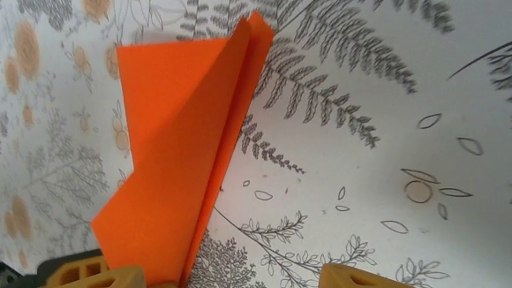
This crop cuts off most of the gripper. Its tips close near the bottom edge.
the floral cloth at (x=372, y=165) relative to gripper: 4.6 cm right / 1.9 cm up / 3.2 cm forward
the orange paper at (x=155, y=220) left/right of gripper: left
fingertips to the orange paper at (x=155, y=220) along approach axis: 5.1 cm
